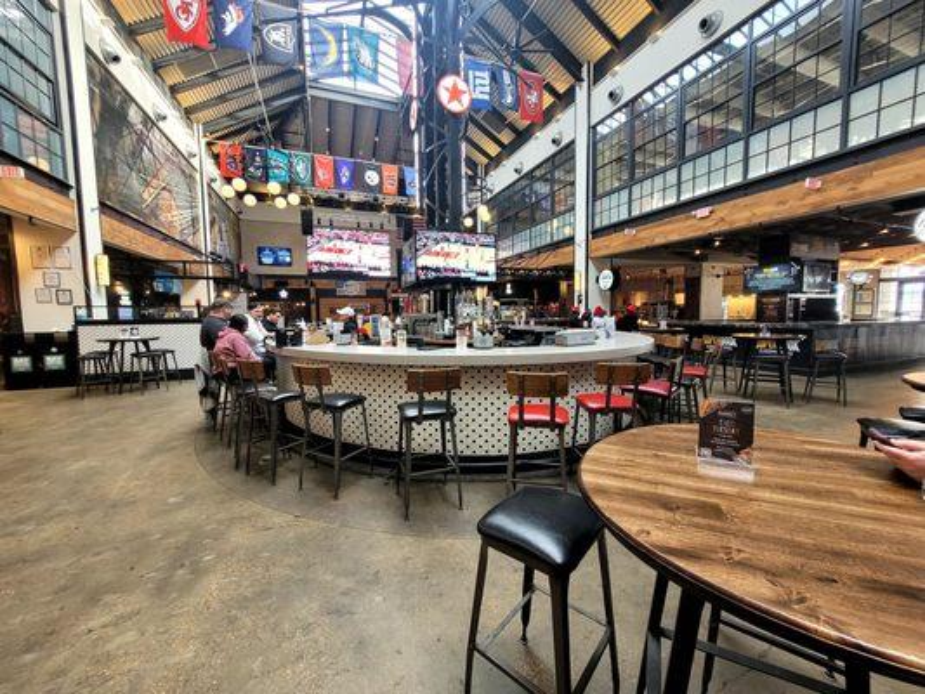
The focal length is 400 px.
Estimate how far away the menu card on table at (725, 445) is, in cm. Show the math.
Edges: (726, 398), (726, 478)
True size ≈ 24.6 cm
Size in the image = 478 - 398 = 80 px
Depth = focal length · true size / size in the image = 400 · 24.6 / 80 = 123.0 cm
